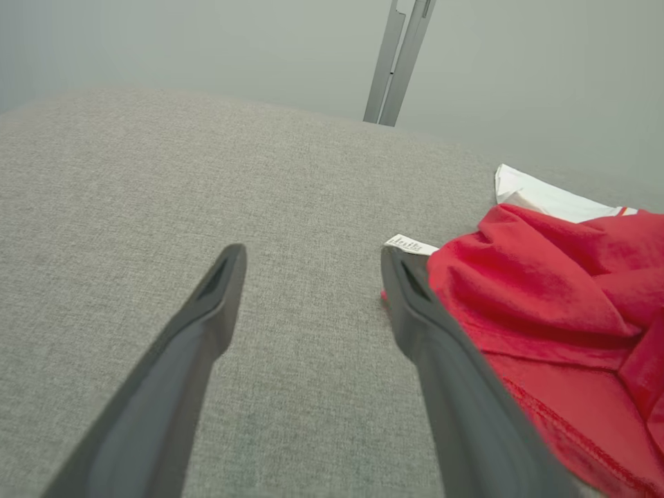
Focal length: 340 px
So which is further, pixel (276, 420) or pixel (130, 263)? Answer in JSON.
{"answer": "pixel (130, 263)"}
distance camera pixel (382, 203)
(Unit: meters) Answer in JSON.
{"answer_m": 0.282}
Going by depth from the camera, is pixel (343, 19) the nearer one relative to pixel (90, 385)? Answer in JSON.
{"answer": false}
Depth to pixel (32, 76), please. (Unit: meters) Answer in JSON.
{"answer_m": 0.684}
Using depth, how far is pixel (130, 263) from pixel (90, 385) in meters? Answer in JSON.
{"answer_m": 0.072}
